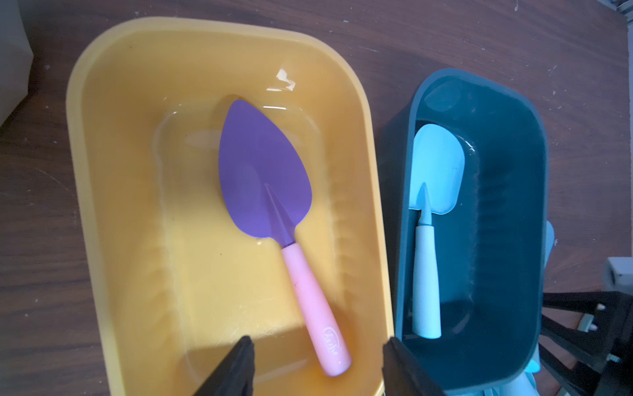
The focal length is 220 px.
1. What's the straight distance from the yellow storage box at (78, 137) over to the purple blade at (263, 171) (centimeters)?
10.5 centimeters
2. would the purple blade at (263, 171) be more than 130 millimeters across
No
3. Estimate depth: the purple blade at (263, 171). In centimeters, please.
18.4 centimeters
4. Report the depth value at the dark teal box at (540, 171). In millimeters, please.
214 millimeters
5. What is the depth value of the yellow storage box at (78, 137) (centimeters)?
10.4 centimeters
